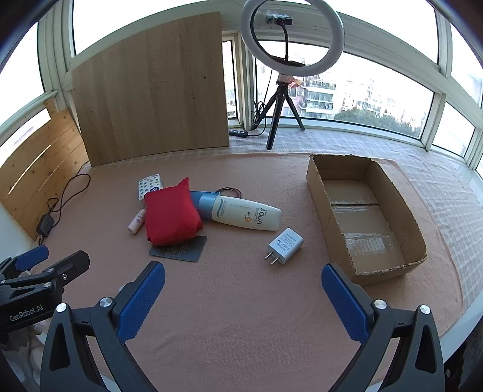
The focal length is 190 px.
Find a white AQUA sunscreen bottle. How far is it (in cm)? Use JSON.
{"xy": [234, 211], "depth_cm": 31.2}
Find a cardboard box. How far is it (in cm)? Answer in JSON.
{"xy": [373, 234], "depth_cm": 28.4}
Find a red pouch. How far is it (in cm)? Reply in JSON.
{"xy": [173, 221], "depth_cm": 29.2}
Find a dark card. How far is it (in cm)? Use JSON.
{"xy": [188, 251], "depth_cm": 29.6}
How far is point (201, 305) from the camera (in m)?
0.234
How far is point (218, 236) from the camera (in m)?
0.313
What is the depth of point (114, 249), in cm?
29.9
